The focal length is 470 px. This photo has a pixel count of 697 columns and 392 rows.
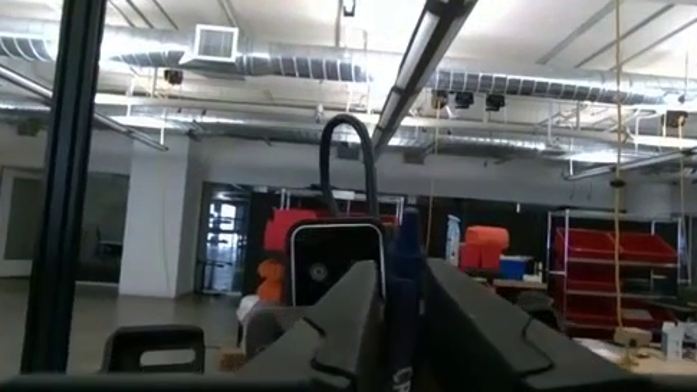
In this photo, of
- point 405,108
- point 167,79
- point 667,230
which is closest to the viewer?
point 405,108

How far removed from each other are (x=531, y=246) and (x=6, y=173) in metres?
5.89

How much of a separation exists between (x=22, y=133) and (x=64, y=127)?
571.4cm

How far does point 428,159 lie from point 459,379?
5.13 m

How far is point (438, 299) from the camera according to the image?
9.1 cm

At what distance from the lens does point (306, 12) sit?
357.9 cm

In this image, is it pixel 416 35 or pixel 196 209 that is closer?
pixel 416 35

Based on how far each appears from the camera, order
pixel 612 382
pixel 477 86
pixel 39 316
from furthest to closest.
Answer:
pixel 477 86 → pixel 39 316 → pixel 612 382

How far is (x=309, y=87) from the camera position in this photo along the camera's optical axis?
177.59 inches

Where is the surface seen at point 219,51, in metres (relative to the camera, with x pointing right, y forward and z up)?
(-1.008, 3.626, 1.131)

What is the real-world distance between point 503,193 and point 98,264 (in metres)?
4.68

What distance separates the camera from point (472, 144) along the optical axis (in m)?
4.91

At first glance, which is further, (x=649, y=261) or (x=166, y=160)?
(x=166, y=160)

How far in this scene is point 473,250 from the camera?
2.20 meters

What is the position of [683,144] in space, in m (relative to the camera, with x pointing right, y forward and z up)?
(3.422, 4.672, 0.529)

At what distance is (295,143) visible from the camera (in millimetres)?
5297

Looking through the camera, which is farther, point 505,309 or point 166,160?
point 166,160

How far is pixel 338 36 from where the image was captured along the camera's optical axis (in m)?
3.87

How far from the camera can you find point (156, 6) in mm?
3636

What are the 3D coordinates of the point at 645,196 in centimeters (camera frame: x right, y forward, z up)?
(327.8, 504.7, 0.0)

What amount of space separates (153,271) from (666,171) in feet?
19.03

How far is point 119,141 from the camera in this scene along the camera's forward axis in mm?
5395

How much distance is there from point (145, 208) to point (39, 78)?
1.75 meters
